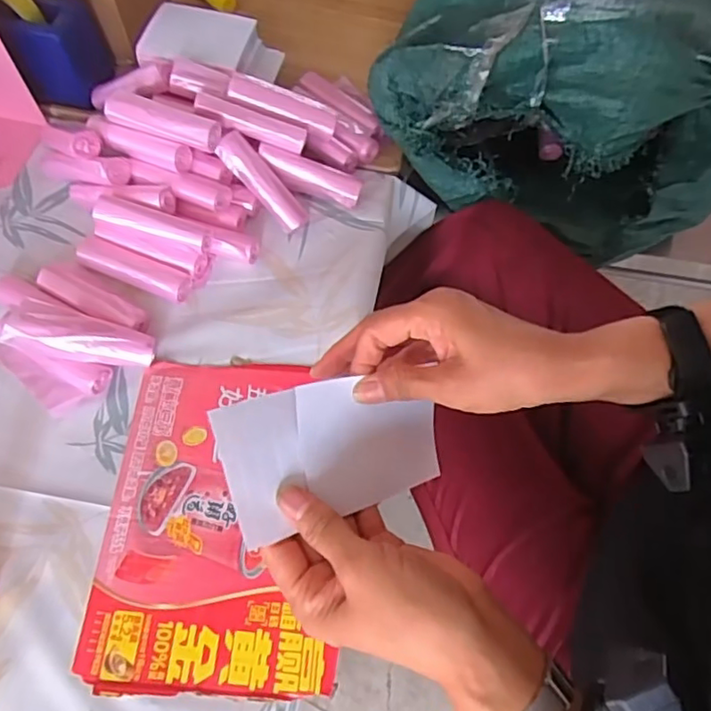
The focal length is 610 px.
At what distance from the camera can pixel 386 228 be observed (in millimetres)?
672

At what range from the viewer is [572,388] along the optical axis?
0.343 meters

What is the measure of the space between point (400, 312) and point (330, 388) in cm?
6.2

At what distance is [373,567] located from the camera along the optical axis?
0.303m

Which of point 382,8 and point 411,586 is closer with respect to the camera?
point 411,586

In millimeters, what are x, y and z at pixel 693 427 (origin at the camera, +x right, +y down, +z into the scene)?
(188, 40, 340)

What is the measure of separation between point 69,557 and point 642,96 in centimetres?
66.5

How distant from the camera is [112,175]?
0.634m

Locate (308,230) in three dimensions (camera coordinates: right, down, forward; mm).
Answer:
(-51, -137, 666)

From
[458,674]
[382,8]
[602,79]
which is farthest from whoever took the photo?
[382,8]

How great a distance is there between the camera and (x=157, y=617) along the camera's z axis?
48.9 centimetres

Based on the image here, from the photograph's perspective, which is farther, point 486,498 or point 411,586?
point 486,498

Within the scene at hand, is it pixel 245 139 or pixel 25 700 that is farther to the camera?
pixel 245 139

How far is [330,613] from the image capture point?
0.315 metres

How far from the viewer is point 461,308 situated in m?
0.349

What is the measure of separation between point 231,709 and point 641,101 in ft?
2.102

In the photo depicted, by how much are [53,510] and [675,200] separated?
2.274ft

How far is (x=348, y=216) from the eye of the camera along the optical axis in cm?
67.8

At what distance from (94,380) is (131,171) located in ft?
0.756

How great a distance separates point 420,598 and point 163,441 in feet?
1.088

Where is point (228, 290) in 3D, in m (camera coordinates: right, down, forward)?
(-0.132, -0.068, 0.634)

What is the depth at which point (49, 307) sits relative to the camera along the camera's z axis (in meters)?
0.553

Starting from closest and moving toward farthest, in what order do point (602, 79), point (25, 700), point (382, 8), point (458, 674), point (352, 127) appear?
point (458, 674) → point (25, 700) → point (602, 79) → point (352, 127) → point (382, 8)
